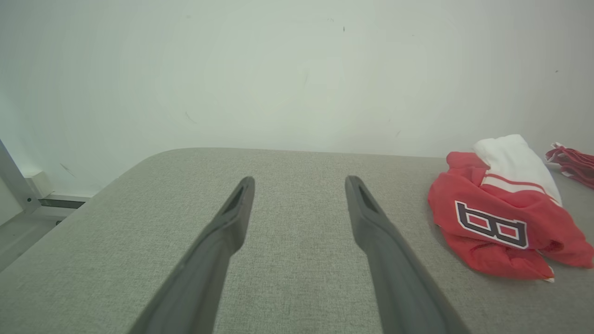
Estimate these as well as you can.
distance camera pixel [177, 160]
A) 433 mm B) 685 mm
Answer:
A
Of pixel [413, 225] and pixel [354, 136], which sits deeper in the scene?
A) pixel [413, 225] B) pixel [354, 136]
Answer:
B
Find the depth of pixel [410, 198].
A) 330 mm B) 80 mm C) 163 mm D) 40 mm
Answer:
A
